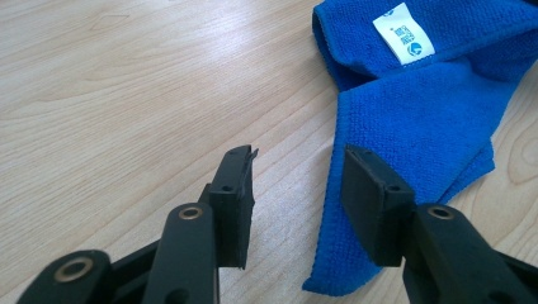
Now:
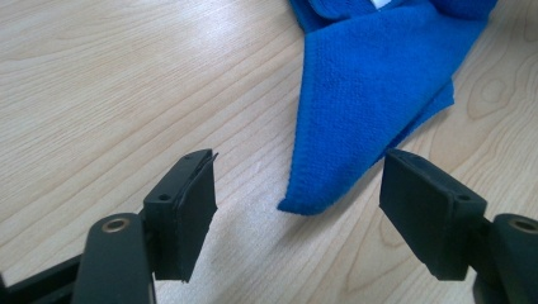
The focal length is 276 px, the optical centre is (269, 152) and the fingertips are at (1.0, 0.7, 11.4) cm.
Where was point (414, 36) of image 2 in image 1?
[451, 94]
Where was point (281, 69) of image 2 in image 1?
[311, 120]
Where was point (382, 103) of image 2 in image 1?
[417, 174]
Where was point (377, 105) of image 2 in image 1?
[412, 177]
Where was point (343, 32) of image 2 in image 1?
[378, 94]
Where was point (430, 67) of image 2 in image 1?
[468, 131]
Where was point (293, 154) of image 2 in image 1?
[322, 220]
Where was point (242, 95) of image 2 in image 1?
[271, 149]
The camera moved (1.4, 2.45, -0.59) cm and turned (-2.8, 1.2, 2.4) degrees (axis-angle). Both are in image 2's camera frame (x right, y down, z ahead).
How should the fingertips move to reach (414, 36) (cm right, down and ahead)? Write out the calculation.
Match in image 1: (451, 94)
Lens distortion: small
Corrected for the turn = (451, 94) rotated by (2.8, -1.2, -2.4) degrees = (442, 73)
Disparity in y = 73 - 36 = 37 px
Pixels from centre = 73 - 152 = -79 px
Depth = (focal length * move down - pixels from centre * move ahead) / disparity = (276 * 2.45 - (-79) * (-0.59)) / 37 = (676.2 - 46.61) / 37 = 629.59 / 37 = 17.0 cm
Right of the camera = (x - centre x) * depth / focal length = (414 - 269) * 17.0 / 276 = 8.9 cm
Down from the camera = (y - centre y) * depth / focal length = (36 - 152) * 17.0 / 276 = -7.1 cm
Offset = (right, down, depth) - fingertips = (8.9, -7.1, 17.0) - (1.0, 0.7, 11.4) = (7.9, -7.8, 5.6) cm
Would the fingertips close on that exact spot? no
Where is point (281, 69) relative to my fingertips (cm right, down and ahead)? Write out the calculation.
Match in image 1: (311, 120)
Lens distortion: small
Corrected for the turn = (311, 120) rotated by (2.8, -1.2, -2.4) degrees = (304, 105)
Disparity in y = 105 - 69 = 36 px
Pixels from centre = 105 - 152 = -47 px
Depth = (focal length * move down - pixels from centre * move ahead) / disparity = (276 * 2.45 - (-47) * (-0.59)) / 36 = (676.2 - 27.73) / 36 = 648.47 / 36 = 18.0 cm
Right of the camera = (x - centre x) * depth / focal length = (281 - 269) * 18.0 / 276 = 0.8 cm
Down from the camera = (y - centre y) * depth / focal length = (69 - 152) * 18.0 / 276 = -5.4 cm
Offset = (right, down, depth) - fingertips = (0.8, -5.4, 18.0) - (1.0, 0.7, 11.4) = (-0.2, -6.1, 6.6) cm
Would the fingertips close on that exact spot? no
